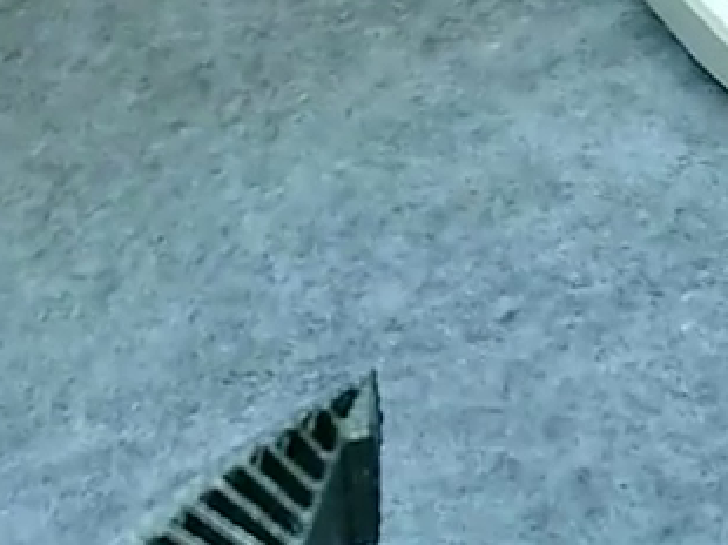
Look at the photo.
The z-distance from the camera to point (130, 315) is 259 millimetres.
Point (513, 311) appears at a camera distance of 225 millimetres.
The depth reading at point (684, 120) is 237 millimetres.
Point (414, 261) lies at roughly 240 millimetres from the camera.
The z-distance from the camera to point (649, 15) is 257 millimetres.
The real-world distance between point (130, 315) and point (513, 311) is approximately 94 millimetres.
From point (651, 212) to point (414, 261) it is 54 millimetres.
